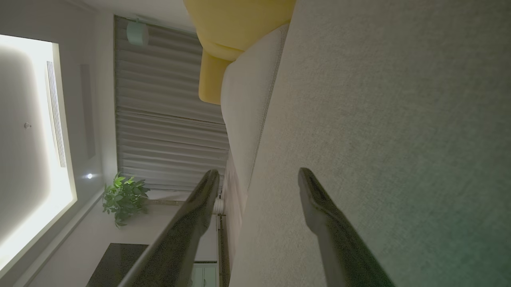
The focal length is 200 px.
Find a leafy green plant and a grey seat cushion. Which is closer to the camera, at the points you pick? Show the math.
Leafy green plant: at (125, 196), depth ≈ 308.1 cm
Grey seat cushion: at (265, 60), depth ≈ 56.8 cm
Comparison: 56.8 < 308.1
Closer to the camera: grey seat cushion
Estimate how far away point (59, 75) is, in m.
2.357
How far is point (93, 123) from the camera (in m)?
3.294
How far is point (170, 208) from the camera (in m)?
3.633
